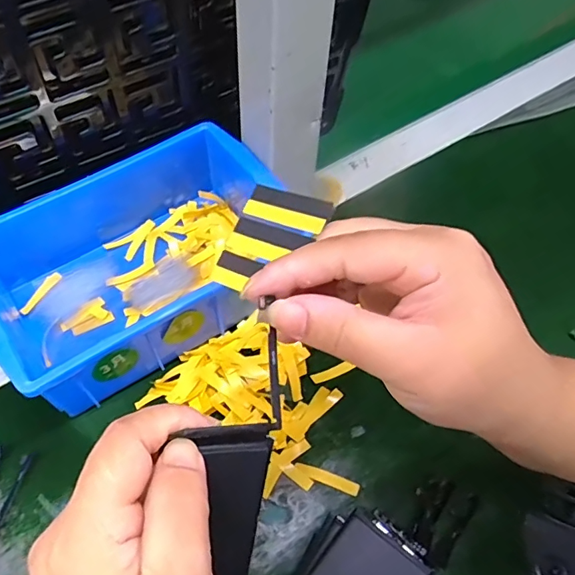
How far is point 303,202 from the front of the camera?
210 millimetres

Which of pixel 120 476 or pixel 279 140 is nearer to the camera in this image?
pixel 120 476

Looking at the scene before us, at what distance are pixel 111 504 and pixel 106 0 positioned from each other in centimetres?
25.3

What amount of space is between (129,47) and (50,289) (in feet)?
0.550

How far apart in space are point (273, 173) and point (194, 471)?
225 millimetres

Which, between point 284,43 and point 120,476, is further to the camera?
point 284,43

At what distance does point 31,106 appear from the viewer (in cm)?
28.9

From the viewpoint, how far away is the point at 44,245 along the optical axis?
0.349 m

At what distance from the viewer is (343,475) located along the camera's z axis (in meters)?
0.276

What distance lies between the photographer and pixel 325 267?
0.184 metres

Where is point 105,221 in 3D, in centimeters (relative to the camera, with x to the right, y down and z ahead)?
(-13.9, -4.8, 36.1)

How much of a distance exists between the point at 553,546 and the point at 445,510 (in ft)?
0.249

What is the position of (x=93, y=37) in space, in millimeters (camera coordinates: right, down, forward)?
(-110, -138, 280)

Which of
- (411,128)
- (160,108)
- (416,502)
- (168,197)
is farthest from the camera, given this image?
(411,128)

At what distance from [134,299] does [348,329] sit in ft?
0.679

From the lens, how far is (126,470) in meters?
0.145

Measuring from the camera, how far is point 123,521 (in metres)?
0.138

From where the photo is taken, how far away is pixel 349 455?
0.929ft

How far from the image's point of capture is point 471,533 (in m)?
0.263

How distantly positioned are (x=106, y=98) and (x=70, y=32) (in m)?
0.048

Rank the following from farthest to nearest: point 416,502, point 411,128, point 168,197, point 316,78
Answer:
point 411,128 → point 168,197 → point 316,78 → point 416,502

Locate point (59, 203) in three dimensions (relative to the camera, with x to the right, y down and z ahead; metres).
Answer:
(-0.167, -0.060, 0.347)

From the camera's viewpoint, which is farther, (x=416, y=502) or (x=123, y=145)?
(x=123, y=145)
